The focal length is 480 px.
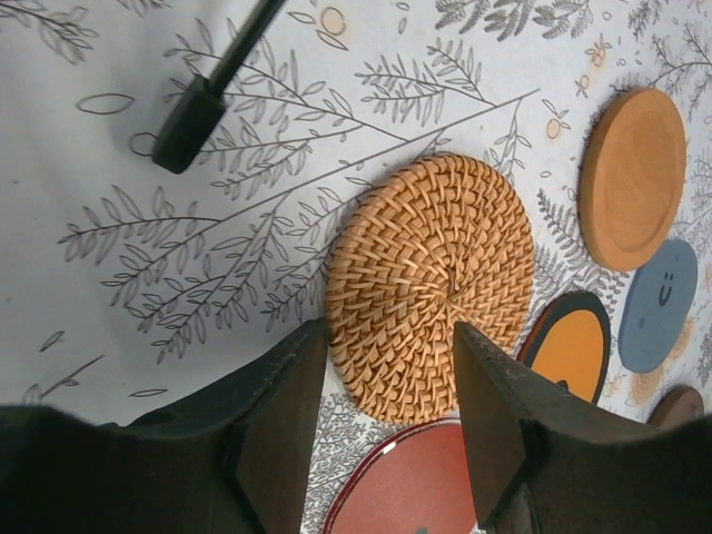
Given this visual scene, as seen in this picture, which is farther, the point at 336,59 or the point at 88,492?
the point at 336,59

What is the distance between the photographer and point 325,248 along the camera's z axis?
150 mm

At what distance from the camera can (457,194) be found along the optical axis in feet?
0.541

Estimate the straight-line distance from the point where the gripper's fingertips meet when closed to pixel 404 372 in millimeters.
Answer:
27

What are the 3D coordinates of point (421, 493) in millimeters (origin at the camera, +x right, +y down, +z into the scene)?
(27, 93, 193)

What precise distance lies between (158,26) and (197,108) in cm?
2.6

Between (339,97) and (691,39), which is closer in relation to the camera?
(339,97)

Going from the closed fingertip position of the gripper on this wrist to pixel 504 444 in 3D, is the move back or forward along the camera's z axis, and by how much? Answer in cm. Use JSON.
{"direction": "back", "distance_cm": 6.8}

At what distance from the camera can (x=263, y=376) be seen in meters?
0.097

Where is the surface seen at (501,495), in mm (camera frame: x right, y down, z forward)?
(26, 40, 82)

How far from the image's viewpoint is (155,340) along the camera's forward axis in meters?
0.129

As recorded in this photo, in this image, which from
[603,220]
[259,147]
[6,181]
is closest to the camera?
[6,181]

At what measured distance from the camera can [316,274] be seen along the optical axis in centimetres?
15.0

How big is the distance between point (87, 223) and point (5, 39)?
0.128ft

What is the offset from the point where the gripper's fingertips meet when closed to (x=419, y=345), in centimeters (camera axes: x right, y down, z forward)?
(1.3, 0.8, 2.1)

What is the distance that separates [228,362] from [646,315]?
0.803 ft

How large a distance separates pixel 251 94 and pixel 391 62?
47mm

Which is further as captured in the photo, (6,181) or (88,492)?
(6,181)

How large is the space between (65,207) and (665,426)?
1.167ft

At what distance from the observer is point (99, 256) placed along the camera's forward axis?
0.118 meters

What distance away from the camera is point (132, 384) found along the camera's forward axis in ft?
0.420

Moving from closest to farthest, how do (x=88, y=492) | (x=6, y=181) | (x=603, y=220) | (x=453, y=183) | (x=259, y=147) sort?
(x=88, y=492) → (x=6, y=181) → (x=259, y=147) → (x=453, y=183) → (x=603, y=220)

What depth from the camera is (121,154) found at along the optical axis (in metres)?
0.116

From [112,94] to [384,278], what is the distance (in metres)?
0.089

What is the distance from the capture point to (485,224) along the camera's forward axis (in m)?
0.175

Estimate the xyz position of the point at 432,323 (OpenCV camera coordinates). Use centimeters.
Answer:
(2.8, 2.0, 17.1)

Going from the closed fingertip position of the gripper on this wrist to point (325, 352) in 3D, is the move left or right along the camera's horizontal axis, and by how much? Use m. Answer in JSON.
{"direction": "left", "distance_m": 0.019}
